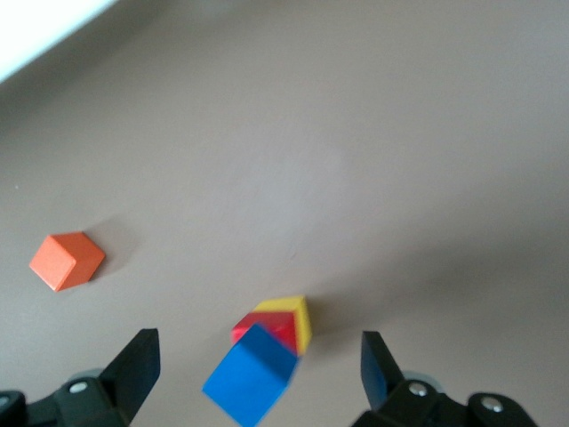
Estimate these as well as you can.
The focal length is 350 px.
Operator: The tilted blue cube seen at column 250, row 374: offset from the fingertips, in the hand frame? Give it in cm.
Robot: left 1.4; down 5.9; forward 6.8
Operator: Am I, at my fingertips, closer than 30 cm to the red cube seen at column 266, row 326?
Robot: Yep
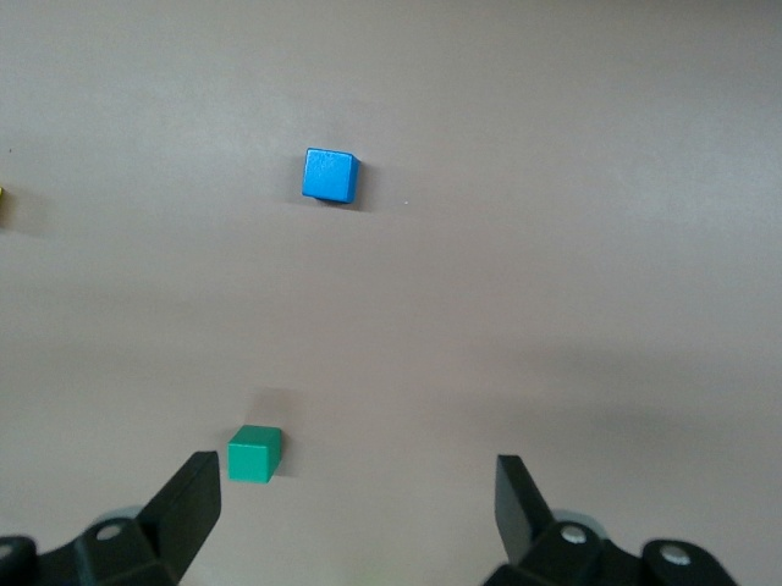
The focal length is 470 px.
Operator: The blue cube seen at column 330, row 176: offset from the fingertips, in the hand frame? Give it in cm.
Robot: left 5.2; up 14.4; forward 35.0
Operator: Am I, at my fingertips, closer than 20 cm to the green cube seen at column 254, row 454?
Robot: Nope
